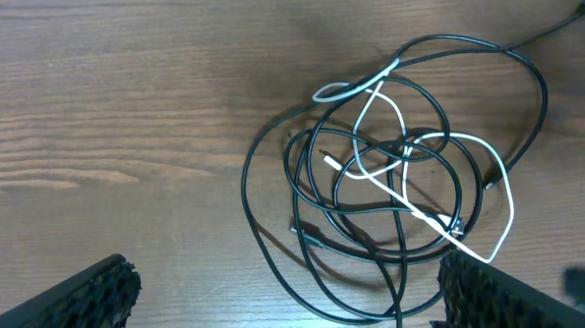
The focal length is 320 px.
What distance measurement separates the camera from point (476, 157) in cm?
31.6

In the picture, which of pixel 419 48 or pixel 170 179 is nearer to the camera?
pixel 170 179

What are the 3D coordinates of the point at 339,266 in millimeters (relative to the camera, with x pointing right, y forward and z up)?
(44, 299, -96)

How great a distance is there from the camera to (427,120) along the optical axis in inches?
12.65

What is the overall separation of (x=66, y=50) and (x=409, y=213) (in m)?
0.394

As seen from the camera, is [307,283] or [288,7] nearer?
[307,283]

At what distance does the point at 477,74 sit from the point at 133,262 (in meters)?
0.390

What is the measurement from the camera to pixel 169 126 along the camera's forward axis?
0.320m

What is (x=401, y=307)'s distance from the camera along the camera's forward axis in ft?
0.963

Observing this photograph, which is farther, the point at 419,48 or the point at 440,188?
the point at 419,48

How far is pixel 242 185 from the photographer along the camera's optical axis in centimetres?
30.9

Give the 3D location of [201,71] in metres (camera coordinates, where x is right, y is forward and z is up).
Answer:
(-0.095, 0.329, 0.097)

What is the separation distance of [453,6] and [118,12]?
36.4cm

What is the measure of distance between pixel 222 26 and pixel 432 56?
22.3 cm

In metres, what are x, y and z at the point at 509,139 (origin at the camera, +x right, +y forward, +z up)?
(0.216, 0.319, 0.024)

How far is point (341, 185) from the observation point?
0.311 m

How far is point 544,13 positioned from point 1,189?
0.590m

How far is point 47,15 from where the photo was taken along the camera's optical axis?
0.340m

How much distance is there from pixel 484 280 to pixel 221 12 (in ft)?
1.145

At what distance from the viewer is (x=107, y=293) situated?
8.1 centimetres

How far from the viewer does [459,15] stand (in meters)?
0.341
